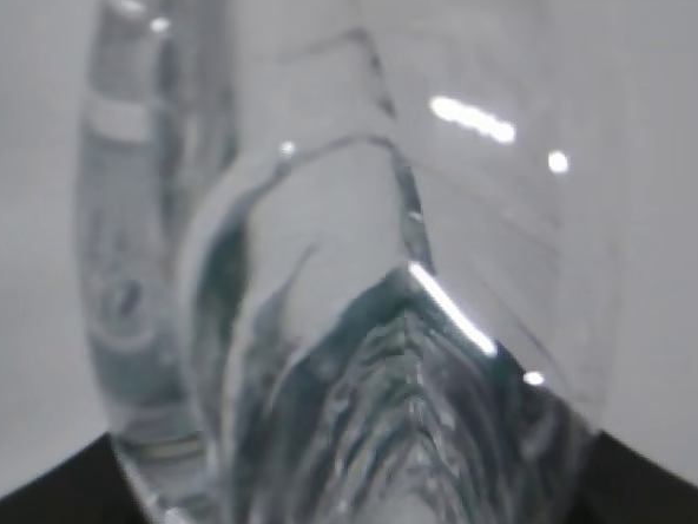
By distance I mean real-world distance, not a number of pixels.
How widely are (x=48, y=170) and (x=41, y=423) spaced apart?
0.338 feet

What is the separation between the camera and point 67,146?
244mm

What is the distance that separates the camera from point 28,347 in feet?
0.759

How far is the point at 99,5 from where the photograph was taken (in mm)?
254

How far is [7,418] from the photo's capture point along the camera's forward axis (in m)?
0.226

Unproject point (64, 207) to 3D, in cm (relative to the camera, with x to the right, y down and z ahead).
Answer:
(-12.0, -2.3, 24.4)

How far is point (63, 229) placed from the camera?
244 millimetres

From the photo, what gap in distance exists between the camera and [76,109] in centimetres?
24.7

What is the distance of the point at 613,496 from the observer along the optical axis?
0.222 ft

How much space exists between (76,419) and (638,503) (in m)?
0.248

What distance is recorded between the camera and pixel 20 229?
8.90 inches

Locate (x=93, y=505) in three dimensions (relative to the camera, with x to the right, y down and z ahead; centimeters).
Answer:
(-2.9, 2.7, 6.7)

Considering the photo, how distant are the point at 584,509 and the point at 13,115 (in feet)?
0.765

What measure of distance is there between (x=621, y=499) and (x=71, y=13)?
0.869 ft

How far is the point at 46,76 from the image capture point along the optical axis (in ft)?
0.764

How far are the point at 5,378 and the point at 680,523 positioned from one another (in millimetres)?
231

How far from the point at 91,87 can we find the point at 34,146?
1.56 inches

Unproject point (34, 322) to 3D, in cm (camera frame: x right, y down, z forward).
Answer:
(-12.5, 2.4, 23.3)
